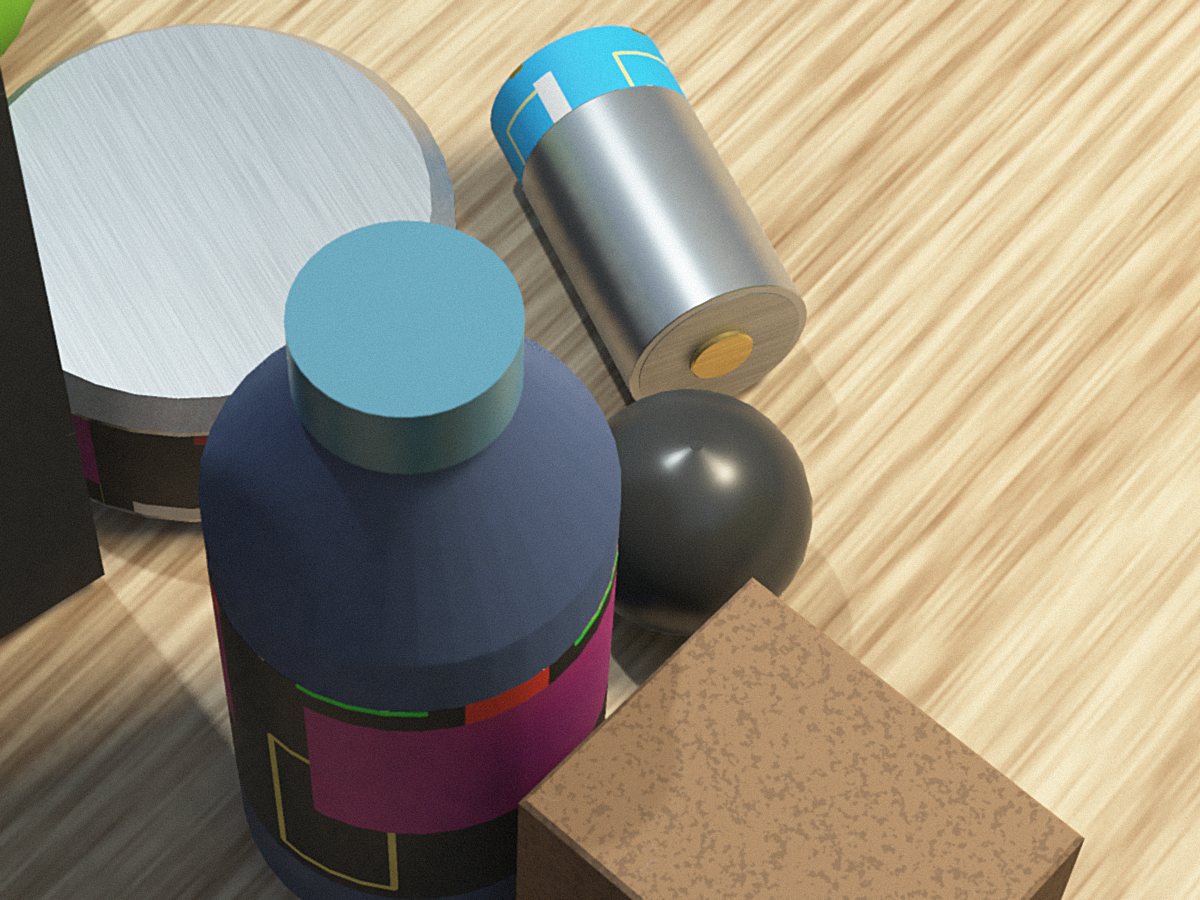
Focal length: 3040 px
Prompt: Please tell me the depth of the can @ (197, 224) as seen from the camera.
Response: 498 mm

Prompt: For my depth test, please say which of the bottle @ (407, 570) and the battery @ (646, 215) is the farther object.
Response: the battery

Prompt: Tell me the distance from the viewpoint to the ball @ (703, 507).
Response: 469 mm

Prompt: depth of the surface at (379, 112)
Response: 512 mm

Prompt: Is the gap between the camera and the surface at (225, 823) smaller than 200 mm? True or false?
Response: false

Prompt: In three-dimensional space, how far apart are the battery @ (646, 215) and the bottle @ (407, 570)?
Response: 133 mm

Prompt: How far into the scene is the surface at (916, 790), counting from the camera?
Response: 419 mm

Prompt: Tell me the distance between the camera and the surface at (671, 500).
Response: 469 mm

